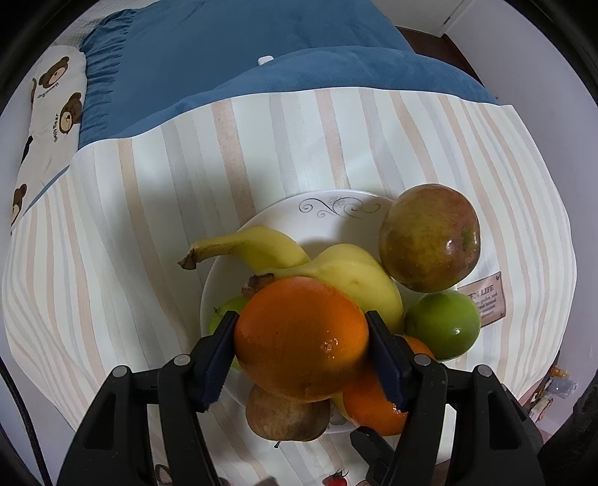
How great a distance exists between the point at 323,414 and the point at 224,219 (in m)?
0.144

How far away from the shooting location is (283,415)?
0.384ft

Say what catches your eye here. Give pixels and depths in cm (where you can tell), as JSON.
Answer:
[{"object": "blue blanket", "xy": [224, 56]}, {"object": "red-green apple", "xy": [430, 239], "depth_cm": 9.6}, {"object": "white plate", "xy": [336, 209], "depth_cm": 14.6}, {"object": "bear-print pillow", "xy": [56, 97]}, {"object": "brownish apple", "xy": [288, 415], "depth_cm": 11.7}, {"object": "small red fruit", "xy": [338, 479]}]

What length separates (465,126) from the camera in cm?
16.4

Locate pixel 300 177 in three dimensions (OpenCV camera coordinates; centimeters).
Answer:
(-0.2, -5.1, 14.9)

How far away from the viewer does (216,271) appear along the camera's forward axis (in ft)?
0.435

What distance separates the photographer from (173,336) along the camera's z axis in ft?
0.460

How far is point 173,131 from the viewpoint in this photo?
0.119 m

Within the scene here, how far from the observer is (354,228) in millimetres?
145

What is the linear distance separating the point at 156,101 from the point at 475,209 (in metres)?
0.719

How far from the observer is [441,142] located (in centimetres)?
16.2

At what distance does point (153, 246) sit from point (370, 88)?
0.214 m

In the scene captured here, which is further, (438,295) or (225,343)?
(438,295)

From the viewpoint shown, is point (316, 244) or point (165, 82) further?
point (165, 82)

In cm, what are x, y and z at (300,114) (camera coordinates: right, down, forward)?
(-0.2, -10.0, 14.3)

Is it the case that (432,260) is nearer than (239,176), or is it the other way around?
(432,260)

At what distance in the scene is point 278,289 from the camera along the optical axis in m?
0.091
